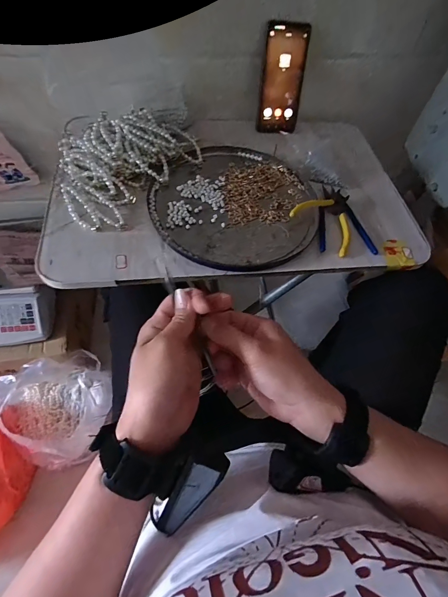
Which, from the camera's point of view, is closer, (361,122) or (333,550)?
(333,550)

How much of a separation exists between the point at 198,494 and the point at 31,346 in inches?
25.66

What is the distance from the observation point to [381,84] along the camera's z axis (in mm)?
689

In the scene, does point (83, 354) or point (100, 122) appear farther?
point (83, 354)

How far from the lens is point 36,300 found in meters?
0.72

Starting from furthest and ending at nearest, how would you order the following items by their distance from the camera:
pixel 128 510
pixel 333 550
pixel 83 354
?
1. pixel 83 354
2. pixel 128 510
3. pixel 333 550

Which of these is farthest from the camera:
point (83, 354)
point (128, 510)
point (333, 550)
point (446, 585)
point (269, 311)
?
point (269, 311)

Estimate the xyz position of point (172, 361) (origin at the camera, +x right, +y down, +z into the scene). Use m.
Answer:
(-0.039, 0.048, 0.246)

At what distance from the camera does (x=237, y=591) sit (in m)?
0.15

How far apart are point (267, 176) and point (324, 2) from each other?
17.18 inches

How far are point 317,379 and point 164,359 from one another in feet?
0.42

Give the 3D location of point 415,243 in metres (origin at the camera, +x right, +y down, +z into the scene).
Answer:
(0.306, -0.087, 0.515)

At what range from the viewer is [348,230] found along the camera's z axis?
0.50 meters

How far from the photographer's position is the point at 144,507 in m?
0.25

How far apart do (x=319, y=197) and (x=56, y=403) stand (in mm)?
744

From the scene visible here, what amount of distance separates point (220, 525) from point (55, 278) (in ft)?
1.10

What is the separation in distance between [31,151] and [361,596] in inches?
32.05

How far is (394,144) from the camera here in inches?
28.45

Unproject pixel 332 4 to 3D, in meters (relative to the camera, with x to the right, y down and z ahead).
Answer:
(0.223, -0.605, 0.662)

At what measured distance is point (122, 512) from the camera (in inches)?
9.24

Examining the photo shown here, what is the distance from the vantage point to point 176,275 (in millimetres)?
440

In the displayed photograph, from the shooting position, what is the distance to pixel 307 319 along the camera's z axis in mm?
980

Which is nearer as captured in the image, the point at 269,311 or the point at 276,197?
the point at 276,197
